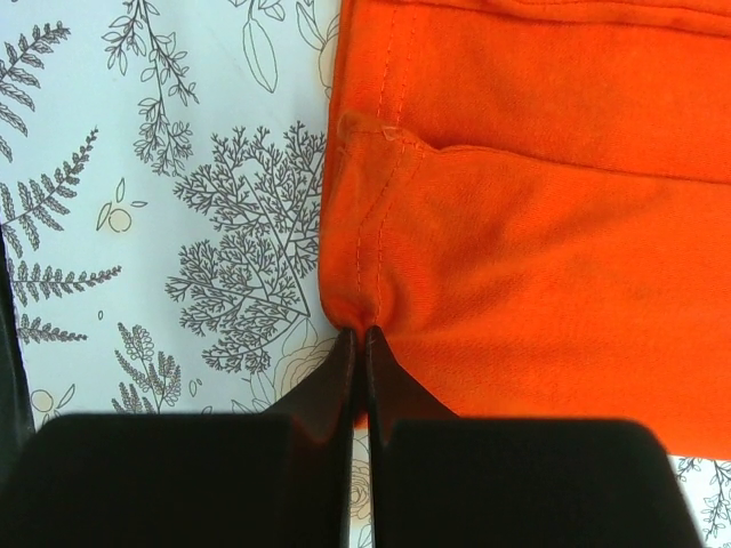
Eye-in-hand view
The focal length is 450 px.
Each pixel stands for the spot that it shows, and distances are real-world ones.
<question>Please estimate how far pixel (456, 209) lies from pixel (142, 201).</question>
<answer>9.9 cm</answer>
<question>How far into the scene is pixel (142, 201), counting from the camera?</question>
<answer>14.1 cm</answer>
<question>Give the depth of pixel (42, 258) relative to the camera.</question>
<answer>14.5 cm</answer>
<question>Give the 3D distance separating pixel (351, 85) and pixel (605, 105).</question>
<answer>7.6 cm</answer>
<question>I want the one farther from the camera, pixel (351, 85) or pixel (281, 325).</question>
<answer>Pixel (281, 325)</answer>
